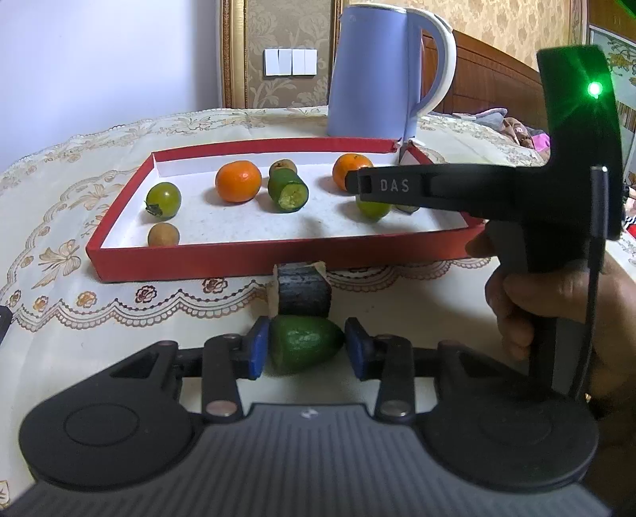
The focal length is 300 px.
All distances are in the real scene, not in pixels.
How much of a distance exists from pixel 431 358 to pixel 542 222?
8.0 cm

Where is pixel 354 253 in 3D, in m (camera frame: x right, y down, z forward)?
(0.032, 0.002, 0.204)

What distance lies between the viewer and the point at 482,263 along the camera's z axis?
23.0 cm

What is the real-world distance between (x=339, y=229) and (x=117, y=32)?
953 mm

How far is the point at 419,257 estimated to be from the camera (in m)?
0.219

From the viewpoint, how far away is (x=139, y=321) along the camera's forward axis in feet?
0.561

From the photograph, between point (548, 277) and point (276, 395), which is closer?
point (548, 277)

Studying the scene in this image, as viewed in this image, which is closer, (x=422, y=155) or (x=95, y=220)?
(x=95, y=220)

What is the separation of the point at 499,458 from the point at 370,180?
0.147 metres

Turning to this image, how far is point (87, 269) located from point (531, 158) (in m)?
0.814

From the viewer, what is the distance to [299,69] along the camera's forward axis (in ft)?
2.703

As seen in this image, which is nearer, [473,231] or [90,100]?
[473,231]

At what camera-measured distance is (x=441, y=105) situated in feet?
3.404

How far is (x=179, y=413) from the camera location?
0.183ft

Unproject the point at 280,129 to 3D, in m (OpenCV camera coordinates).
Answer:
(-0.050, -0.210, 0.484)

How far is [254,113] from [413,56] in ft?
1.161

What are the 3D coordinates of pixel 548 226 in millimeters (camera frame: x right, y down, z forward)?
(107, -11, 99)

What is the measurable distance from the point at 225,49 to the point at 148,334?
844 mm

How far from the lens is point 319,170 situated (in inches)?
13.44

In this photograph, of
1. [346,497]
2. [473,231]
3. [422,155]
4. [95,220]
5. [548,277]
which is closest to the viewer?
[346,497]

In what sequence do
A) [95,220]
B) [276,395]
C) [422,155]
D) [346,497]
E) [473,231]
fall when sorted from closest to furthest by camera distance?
[346,497], [276,395], [473,231], [95,220], [422,155]

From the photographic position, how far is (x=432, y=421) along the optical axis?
54mm

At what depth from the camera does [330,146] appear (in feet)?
1.142
